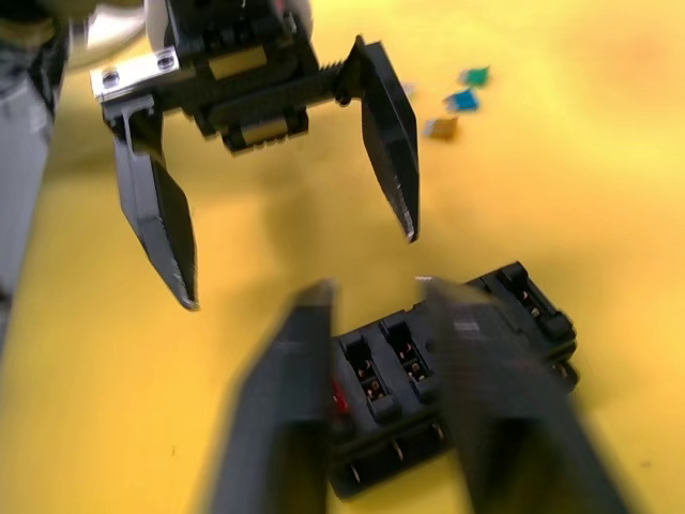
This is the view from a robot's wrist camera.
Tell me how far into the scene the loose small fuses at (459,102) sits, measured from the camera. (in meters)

0.260 m

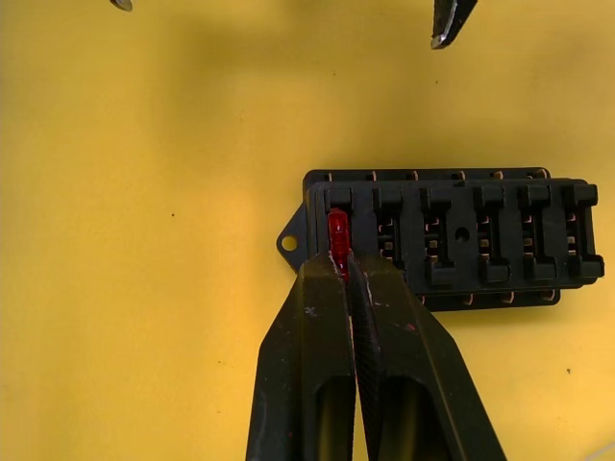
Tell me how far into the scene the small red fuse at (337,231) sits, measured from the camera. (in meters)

0.105 m

